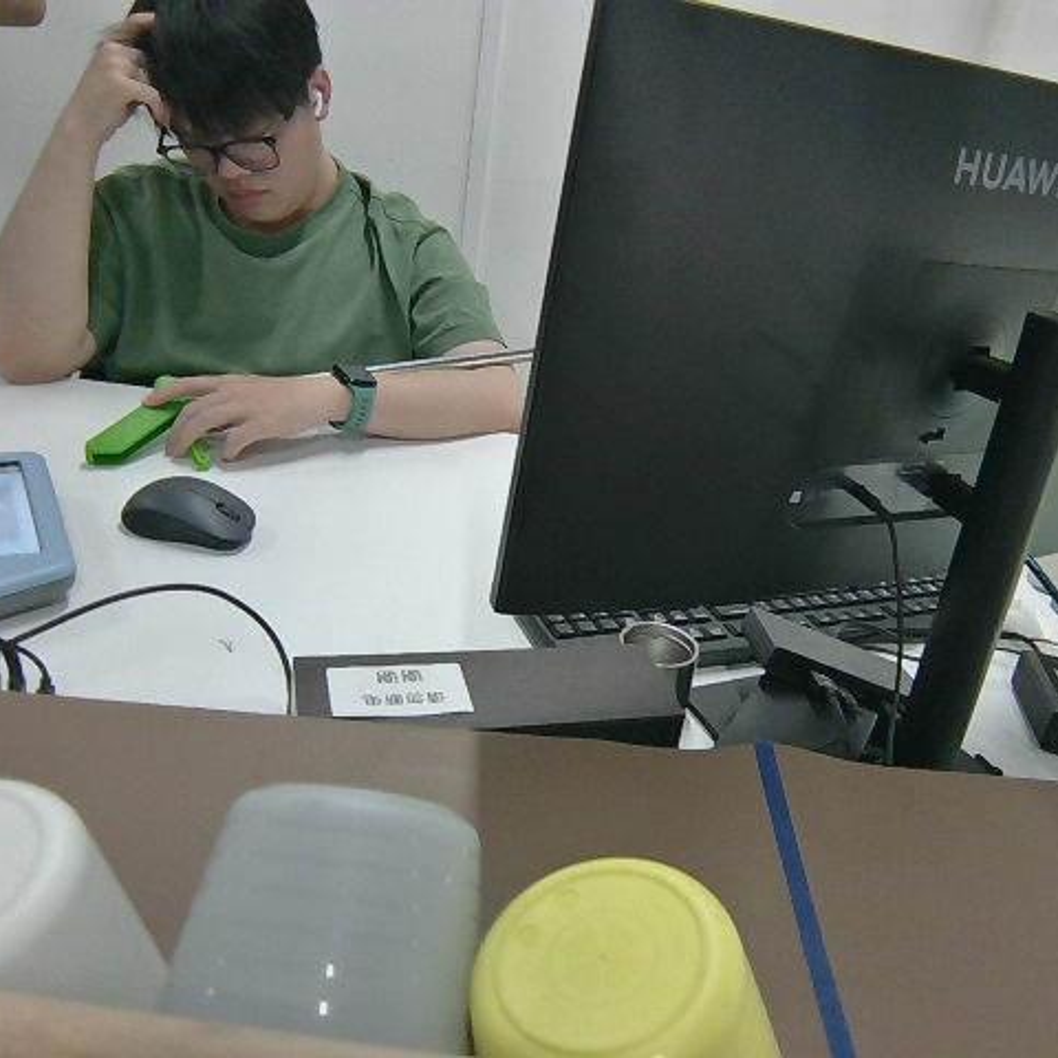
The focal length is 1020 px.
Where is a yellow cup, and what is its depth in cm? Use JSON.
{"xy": [618, 959], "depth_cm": 20.6}
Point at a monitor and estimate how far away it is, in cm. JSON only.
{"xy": [807, 219], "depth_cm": 50.8}
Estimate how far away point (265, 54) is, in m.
1.021
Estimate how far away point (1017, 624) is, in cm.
91.7
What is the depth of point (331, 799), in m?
0.222
